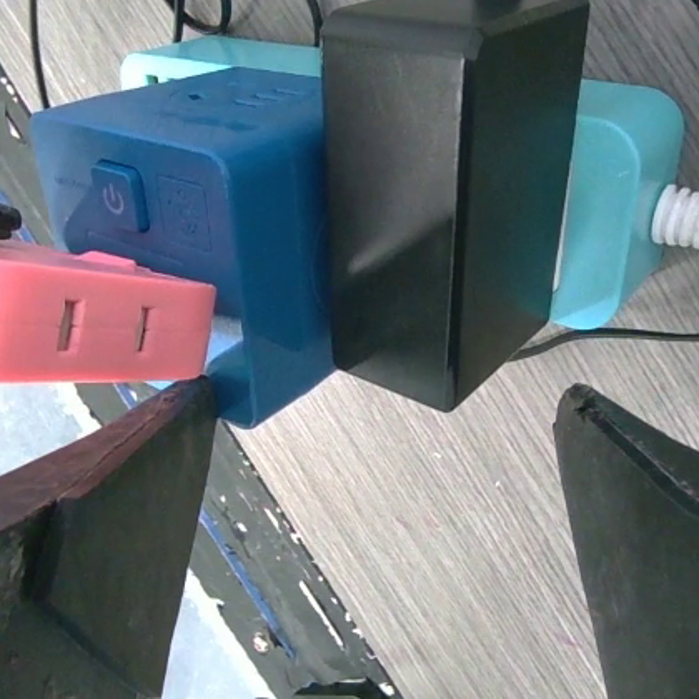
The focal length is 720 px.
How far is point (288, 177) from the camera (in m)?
0.128
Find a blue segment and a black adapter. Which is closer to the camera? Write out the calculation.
Blue segment: pixel (115, 182), depth: about 13.1 cm
Black adapter: pixel (453, 57), depth: about 10.4 cm
Compare the depths: 10.4 < 13.1
Closer to the camera: black adapter
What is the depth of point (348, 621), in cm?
33.1
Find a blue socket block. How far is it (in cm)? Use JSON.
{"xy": [180, 162], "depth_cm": 12.2}
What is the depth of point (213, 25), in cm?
23.4
